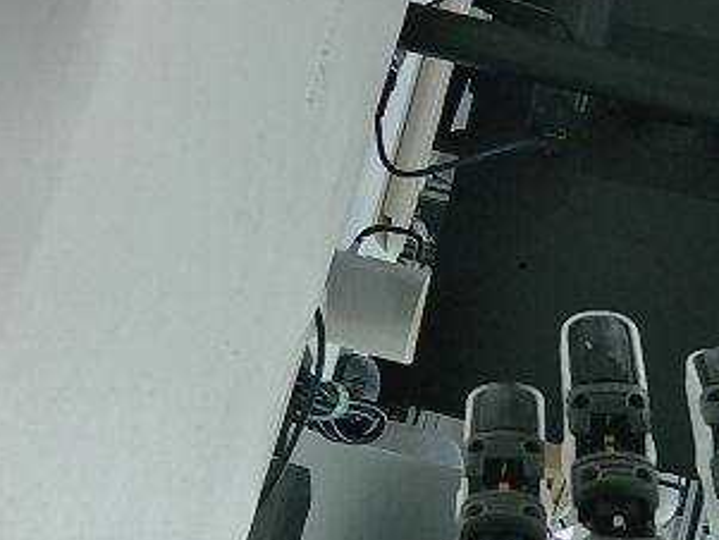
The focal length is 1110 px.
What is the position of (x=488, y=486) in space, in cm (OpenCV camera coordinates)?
(2.9, 4.8, 24.6)

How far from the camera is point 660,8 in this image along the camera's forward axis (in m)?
0.822

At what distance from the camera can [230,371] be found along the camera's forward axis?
49.8 cm

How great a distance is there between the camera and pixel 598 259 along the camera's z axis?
0.819 metres

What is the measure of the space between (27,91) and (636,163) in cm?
60.3

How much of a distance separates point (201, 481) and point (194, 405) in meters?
0.049

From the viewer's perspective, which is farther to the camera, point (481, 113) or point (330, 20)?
point (481, 113)

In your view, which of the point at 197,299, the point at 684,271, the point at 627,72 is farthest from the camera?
the point at 684,271

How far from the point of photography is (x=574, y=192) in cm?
82.6

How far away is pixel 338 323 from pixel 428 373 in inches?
4.49

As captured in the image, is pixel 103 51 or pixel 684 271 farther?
pixel 684 271

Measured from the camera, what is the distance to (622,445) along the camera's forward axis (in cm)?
23.9

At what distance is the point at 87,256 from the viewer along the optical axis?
336 millimetres

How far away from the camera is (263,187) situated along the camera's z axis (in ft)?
1.571

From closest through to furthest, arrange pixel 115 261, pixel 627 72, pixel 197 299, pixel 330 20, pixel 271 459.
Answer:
1. pixel 115 261
2. pixel 197 299
3. pixel 330 20
4. pixel 271 459
5. pixel 627 72

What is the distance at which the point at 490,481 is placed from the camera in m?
0.247

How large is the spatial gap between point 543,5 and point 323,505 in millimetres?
442

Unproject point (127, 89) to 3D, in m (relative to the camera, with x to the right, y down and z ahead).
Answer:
(-0.066, -0.052, 0.334)

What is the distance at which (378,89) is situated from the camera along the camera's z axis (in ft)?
2.052

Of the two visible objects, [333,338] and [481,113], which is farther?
[333,338]

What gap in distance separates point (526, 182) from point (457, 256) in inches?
3.07

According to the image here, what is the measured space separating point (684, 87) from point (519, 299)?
0.672ft

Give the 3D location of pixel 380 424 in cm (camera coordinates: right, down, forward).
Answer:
(1.6, 11.2, 81.1)
